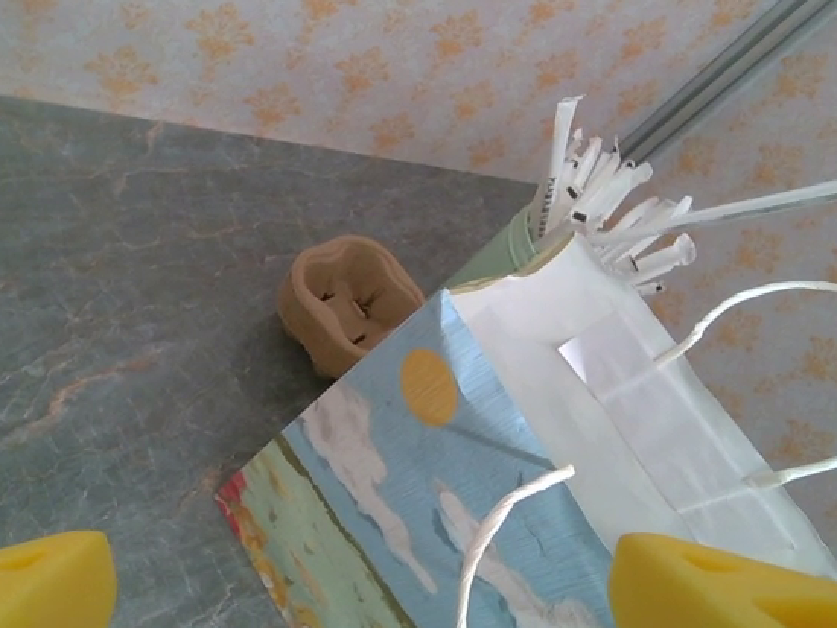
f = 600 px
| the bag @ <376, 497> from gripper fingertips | 18 centimeters |
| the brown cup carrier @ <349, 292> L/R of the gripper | left |
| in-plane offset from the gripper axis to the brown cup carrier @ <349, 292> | 1 centimeter left; 11 centimeters down |
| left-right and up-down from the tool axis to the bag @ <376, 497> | 1 centimeter right; 11 centimeters down |
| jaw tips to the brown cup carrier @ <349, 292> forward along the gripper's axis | 41 centimeters |
